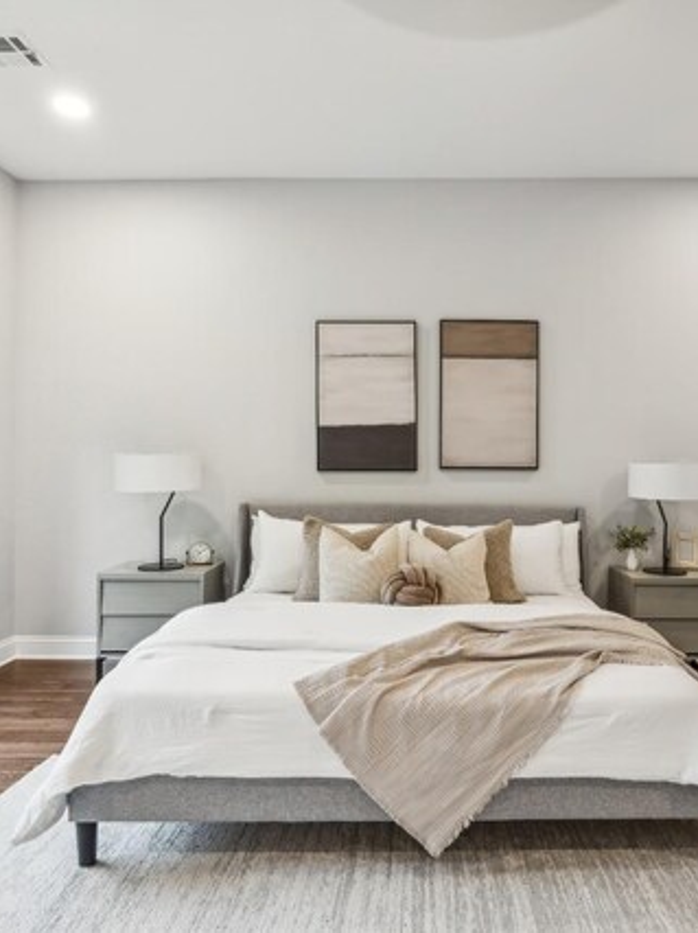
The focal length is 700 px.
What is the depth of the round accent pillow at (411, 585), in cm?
335.7
